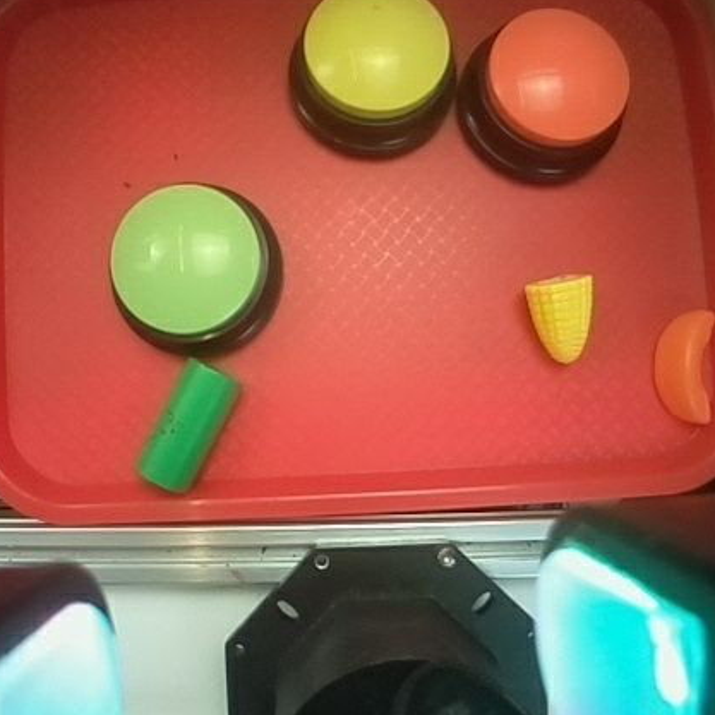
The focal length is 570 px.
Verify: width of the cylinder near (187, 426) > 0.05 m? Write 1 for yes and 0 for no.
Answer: 0
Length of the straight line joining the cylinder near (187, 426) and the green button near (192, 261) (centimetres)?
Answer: My estimate is 7.8 cm.
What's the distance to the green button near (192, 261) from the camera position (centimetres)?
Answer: 26.5 cm.
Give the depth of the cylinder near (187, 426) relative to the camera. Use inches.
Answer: 10.6 in.
